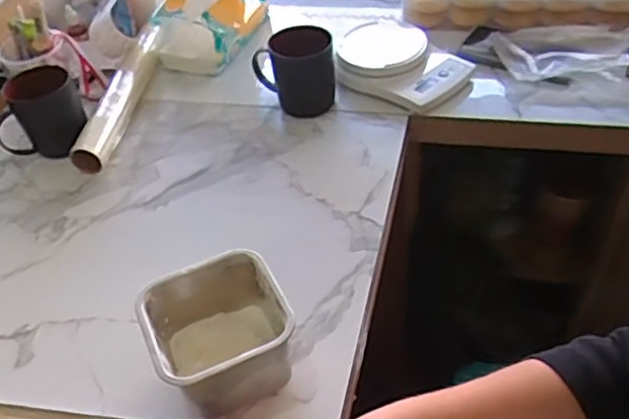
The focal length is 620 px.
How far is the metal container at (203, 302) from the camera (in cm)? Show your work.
Opposite edges: (193, 265), (248, 407)
True size ≈ 14.0 cm
Size in pixels = √((248 − 193)² + (407 − 265)²) = 152 px
Depth = focal length × true size / size in pixels = 620 × 14.0 / 152 = 57.1 cm
